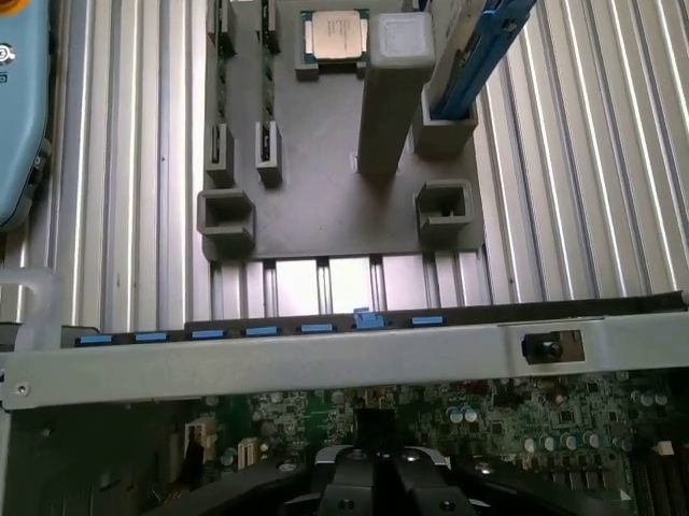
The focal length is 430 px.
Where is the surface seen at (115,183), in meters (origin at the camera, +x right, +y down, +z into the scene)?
(-0.176, -0.062, 0.325)

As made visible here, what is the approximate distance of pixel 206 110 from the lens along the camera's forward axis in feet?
1.04

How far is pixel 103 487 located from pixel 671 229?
0.40m

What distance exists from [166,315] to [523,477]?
26.7cm

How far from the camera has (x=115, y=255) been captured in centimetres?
31.2

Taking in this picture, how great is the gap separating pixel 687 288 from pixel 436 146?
21.5 cm

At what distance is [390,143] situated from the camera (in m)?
0.27

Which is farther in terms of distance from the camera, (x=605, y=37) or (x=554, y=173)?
(x=605, y=37)

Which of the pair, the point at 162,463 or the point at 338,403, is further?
the point at 338,403

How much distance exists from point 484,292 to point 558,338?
0.594ft

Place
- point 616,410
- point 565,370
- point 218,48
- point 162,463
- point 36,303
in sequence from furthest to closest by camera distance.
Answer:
point 218,48 → point 616,410 → point 162,463 → point 36,303 → point 565,370

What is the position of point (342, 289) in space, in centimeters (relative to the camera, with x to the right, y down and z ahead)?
(-0.1, 1.9, 30.9)

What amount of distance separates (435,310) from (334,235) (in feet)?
0.29

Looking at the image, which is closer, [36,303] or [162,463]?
[36,303]

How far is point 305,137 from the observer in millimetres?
327

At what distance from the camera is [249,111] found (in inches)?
12.96

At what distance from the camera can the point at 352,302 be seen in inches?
12.10

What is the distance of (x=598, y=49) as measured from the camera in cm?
35.8

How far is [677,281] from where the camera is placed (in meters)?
0.31

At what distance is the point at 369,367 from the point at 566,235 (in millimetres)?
255

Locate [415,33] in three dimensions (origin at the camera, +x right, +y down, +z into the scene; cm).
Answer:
(3.2, -10.2, 18.6)

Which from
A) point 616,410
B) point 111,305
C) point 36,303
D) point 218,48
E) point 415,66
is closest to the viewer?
point 36,303

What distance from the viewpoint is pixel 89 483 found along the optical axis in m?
0.17
